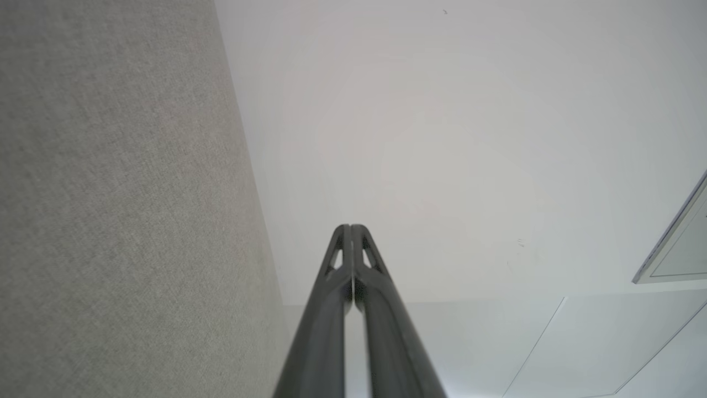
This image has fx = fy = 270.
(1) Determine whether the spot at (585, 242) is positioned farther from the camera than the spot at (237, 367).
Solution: yes
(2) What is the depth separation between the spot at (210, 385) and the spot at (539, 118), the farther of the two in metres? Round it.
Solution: 0.23 metres
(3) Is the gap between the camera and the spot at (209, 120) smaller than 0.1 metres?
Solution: no
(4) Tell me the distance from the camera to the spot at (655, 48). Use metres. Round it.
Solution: 0.43 metres
